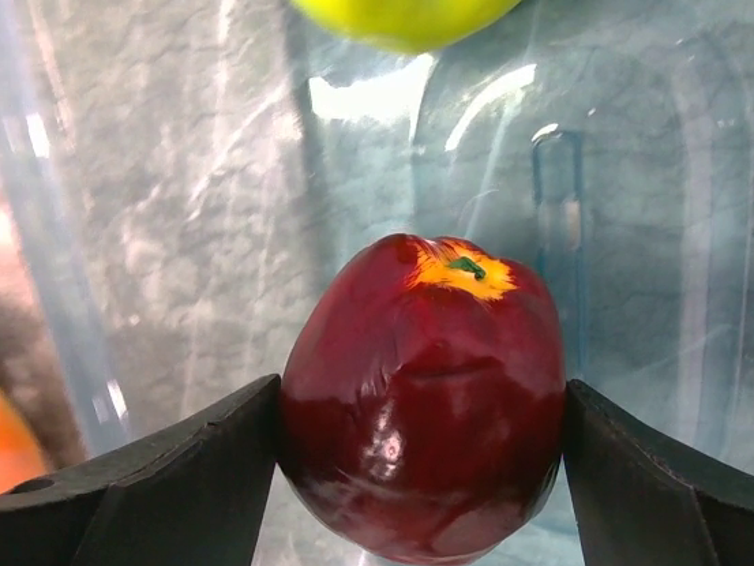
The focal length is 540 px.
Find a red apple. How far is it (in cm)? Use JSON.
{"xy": [423, 378], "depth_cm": 10.7}
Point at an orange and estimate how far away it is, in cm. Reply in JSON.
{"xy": [17, 457], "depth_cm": 23.8}
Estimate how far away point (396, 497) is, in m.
0.112
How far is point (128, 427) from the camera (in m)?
0.277
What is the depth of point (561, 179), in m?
0.161
